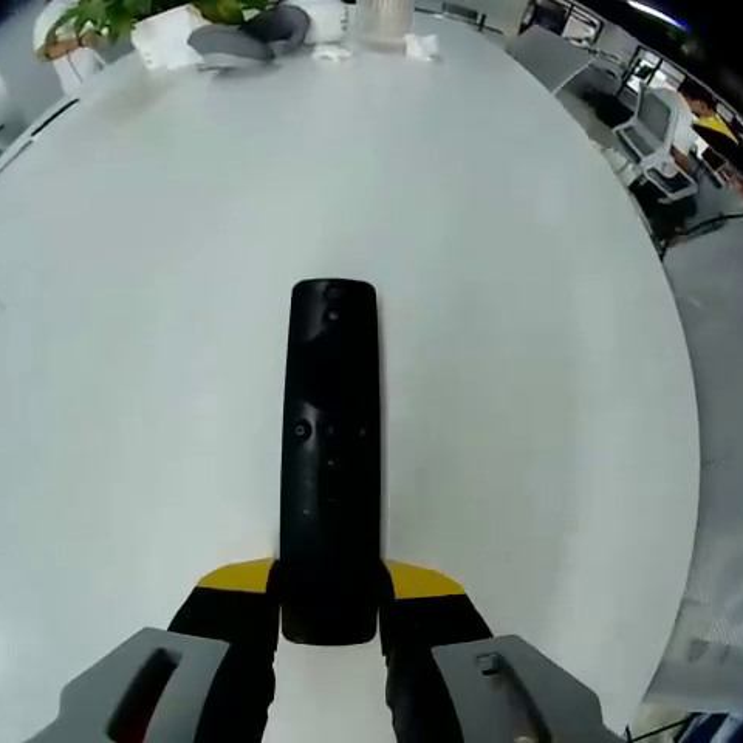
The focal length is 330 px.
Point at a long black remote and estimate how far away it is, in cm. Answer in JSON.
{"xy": [332, 426], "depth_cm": 11.3}
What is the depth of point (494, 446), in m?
0.134
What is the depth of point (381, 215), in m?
0.162
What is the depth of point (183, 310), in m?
0.146
